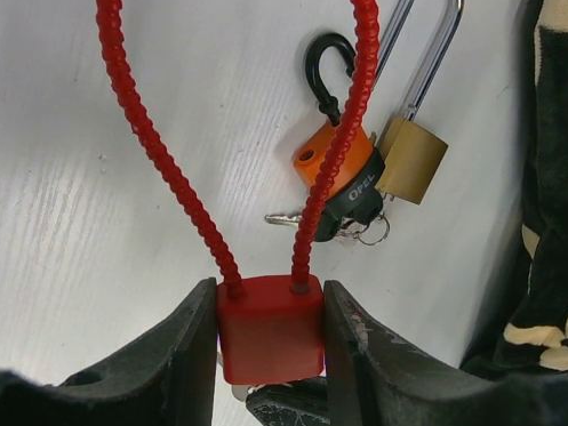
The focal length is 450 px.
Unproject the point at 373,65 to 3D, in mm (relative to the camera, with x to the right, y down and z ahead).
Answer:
(23, -38, 117)

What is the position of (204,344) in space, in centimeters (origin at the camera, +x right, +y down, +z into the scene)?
(-1.9, 3.2, 10.7)

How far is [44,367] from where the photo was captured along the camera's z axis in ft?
0.670

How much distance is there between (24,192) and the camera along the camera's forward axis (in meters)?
0.169

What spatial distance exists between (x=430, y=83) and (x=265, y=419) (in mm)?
216

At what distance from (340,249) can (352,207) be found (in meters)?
0.057

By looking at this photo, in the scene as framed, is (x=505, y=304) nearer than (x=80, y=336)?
No

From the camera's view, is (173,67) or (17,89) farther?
(173,67)

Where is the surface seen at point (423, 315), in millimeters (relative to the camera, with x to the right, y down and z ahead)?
(133, 98, 422)

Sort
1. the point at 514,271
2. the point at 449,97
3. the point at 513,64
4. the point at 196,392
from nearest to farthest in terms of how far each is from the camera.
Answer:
the point at 196,392, the point at 449,97, the point at 513,64, the point at 514,271

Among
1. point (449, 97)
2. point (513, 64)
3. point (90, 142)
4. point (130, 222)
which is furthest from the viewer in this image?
point (513, 64)

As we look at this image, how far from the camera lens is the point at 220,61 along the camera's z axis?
0.195 m

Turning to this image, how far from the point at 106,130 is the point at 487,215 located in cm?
34.8

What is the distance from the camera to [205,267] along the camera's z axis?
237 mm

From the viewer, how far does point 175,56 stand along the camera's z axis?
0.182m

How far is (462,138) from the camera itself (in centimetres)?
33.2

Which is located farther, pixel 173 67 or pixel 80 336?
pixel 80 336

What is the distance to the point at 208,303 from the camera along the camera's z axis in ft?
0.397

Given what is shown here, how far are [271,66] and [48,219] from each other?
119 millimetres

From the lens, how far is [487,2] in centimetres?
28.5

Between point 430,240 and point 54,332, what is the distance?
284 millimetres

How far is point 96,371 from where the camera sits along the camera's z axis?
3.02 inches
